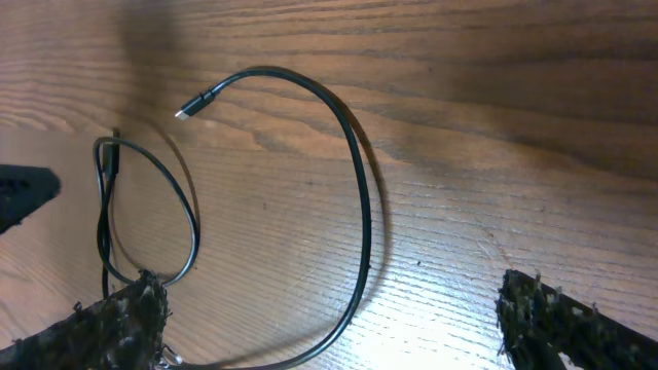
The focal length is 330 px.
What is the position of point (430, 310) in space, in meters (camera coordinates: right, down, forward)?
(0.053, 0.065, 0.169)

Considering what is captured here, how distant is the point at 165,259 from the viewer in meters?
0.271

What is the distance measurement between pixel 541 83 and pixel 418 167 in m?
0.064

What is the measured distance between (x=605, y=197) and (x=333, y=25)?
0.521ft

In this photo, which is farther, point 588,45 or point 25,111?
point 25,111

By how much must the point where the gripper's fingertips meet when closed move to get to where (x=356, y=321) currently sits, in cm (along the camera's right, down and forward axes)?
(1.7, 4.3, 9.4)

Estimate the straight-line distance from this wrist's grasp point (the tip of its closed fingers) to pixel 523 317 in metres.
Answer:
0.050

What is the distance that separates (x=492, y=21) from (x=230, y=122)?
0.169m

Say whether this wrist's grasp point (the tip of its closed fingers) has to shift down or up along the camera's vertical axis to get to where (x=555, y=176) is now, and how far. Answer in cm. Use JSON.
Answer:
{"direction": "up", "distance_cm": 3.8}

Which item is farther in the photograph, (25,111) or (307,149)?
(25,111)

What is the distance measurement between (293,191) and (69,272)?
30.1 centimetres

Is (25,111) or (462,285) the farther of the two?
(25,111)

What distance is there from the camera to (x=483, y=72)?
156mm

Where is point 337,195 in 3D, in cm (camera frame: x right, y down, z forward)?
(0.7, 0.7, 19.4)

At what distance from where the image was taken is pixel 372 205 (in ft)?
0.602

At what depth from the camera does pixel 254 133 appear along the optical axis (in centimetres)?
22.4

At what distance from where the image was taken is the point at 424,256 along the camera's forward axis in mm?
170

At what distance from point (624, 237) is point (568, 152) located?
0.039m

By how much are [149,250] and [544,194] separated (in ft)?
0.936

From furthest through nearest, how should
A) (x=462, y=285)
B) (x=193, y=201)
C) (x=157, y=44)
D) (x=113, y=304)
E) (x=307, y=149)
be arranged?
(x=157, y=44), (x=193, y=201), (x=307, y=149), (x=462, y=285), (x=113, y=304)

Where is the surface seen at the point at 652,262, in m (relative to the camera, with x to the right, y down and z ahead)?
(0.126, 0.031, 0.128)

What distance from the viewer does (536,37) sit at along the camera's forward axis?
5.74 inches

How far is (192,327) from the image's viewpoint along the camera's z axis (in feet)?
0.841

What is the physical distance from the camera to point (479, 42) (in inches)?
6.18

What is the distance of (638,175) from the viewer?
0.130 meters

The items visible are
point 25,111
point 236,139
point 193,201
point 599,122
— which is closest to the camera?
point 599,122

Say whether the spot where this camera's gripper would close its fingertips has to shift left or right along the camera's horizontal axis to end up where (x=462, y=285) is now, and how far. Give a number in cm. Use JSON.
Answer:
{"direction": "right", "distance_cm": 6.6}
